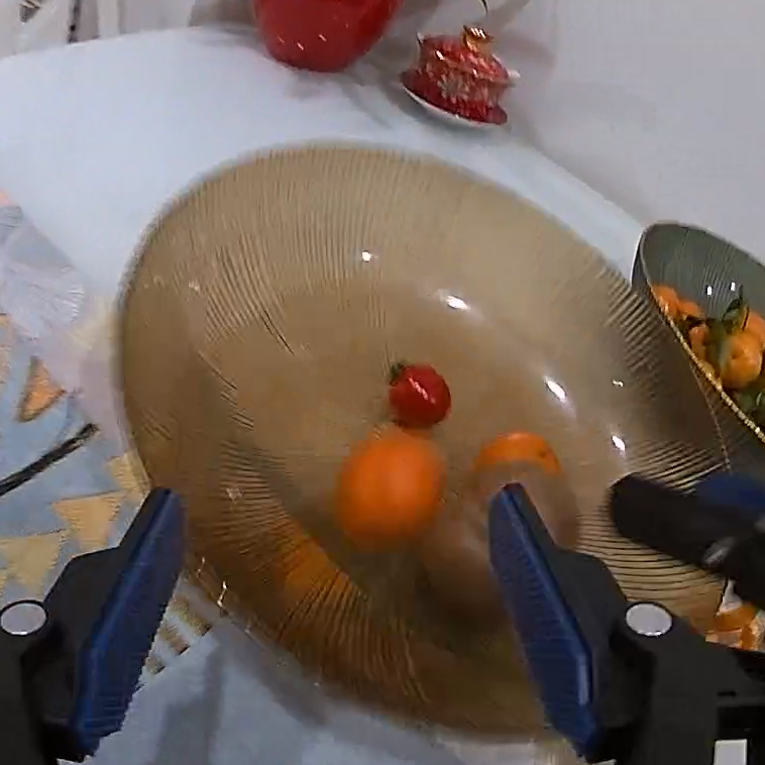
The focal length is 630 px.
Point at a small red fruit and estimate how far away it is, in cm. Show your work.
Location: (418, 396)
Edges: (388, 397), (450, 397)
Size in pixels = 450 − 388 = 62 px
Physical size ≈ 2.9 cm
Distance = focal length × physical size ÷ size in pixels = 630 × 2.9 ÷ 62 = 29.5 cm
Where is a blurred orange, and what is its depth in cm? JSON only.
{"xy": [388, 484], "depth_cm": 21.7}
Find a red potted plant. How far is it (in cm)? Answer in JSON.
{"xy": [324, 12], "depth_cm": 54.3}
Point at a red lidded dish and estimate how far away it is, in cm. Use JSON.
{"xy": [461, 71], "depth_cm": 54.6}
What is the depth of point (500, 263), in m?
0.339
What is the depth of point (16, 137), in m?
0.379
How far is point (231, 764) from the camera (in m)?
0.160
